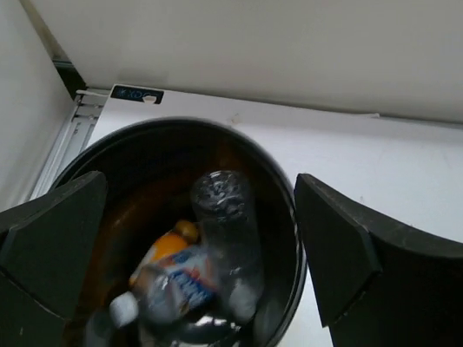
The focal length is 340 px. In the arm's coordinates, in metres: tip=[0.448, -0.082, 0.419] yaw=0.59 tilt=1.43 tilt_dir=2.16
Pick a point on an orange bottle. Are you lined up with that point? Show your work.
Orange bottle: pixel (183, 236)
Spot straight below the gripper: (216, 298)
Offset right in the image ~ -0.037 m
Offset up in the image ~ 0.055 m
Image right, in the arm's axes = (cos(yaw), sin(yaw)) = (cos(0.59), sin(0.59)) = (0.831, 0.556)
Image up, in the arm's axes = (-sin(yaw), cos(yaw)) = (-0.556, 0.831)
Move = offset right * image right + offset up * image up = -0.037 * (0.831, 0.556) + 0.055 * (-0.556, 0.831) = (-0.061, 0.025) m
New position = tip + move = (0.448, -0.082) + (-0.061, 0.025) = (0.387, -0.057) m
Length of the move = sqrt((-0.061)**2 + 0.025**2) = 0.066 m
Lined up (within 0.02 m)? 0.066 >= 0.02, so no
